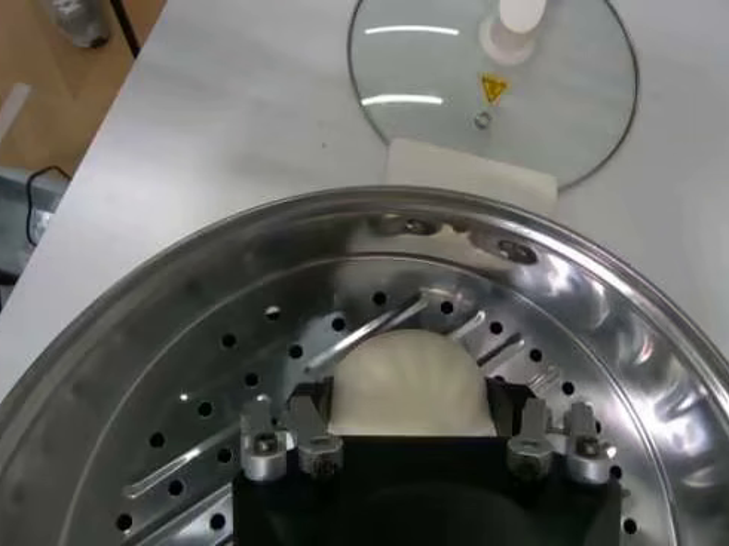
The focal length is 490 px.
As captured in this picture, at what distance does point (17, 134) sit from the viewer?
4.056ft

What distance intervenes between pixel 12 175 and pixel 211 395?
982 millimetres

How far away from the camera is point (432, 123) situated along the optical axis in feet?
1.460

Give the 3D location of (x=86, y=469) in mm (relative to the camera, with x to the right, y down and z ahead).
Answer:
(-118, 84, 212)

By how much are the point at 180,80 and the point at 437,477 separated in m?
0.428

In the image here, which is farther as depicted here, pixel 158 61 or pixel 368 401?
pixel 158 61

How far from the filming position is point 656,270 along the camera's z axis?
43.0 centimetres

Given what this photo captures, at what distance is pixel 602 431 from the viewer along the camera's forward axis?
23.6cm

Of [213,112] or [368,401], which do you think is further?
[213,112]

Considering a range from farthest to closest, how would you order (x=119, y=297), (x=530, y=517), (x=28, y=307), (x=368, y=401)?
1. (x=28, y=307)
2. (x=368, y=401)
3. (x=119, y=297)
4. (x=530, y=517)

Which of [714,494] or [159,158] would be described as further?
[159,158]

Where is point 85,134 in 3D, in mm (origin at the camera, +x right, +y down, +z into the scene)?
(-688, -343, 1247)

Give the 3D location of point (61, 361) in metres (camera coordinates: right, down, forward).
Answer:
(-0.101, 0.030, 0.169)

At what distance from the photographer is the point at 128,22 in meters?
1.056

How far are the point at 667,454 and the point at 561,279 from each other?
0.307 ft

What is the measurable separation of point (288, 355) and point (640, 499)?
18.0cm

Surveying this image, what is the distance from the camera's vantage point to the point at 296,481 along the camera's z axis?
0.146 metres

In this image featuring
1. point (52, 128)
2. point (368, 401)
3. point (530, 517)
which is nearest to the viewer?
point (530, 517)

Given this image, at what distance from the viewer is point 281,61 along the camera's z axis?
0.461 meters

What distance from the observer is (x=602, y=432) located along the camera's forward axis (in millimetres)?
236

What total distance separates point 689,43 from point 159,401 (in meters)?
0.589

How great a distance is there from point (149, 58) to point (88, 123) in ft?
3.126

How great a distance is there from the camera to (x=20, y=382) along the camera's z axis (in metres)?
0.166
